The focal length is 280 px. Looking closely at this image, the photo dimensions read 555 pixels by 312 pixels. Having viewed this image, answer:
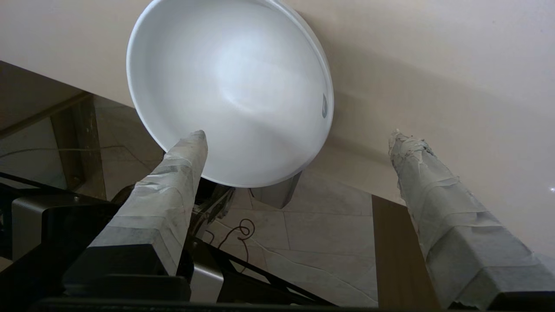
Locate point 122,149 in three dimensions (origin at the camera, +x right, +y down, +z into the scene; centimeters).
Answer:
(-89.1, -4.9, 157.3)

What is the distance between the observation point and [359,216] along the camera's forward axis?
1543mm

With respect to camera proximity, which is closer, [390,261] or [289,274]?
[390,261]

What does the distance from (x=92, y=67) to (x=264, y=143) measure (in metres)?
0.163

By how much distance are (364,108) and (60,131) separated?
157.6cm

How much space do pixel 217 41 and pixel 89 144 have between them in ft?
5.611

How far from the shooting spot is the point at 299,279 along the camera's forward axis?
78.25 inches

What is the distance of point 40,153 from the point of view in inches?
49.33

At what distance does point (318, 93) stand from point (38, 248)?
449 millimetres

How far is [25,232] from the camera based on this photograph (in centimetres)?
45.2

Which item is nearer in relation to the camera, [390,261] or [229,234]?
[390,261]

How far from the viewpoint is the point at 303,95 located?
18.1 centimetres

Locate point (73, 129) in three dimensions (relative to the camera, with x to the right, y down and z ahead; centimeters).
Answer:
(-104.6, -14.4, 139.3)

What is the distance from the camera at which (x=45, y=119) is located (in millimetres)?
1212

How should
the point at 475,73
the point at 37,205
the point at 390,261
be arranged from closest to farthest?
the point at 475,73, the point at 37,205, the point at 390,261

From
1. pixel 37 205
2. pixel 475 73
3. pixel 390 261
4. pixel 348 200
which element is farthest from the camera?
pixel 348 200

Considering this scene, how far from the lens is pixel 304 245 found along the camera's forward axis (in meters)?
1.780

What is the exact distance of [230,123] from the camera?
197 mm

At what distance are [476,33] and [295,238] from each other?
169.9cm

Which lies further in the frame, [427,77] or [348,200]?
[348,200]

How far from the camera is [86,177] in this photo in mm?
1630

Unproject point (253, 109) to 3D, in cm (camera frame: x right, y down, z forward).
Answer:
(-1.9, -3.4, 19.8)

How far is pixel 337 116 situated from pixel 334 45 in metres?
0.050
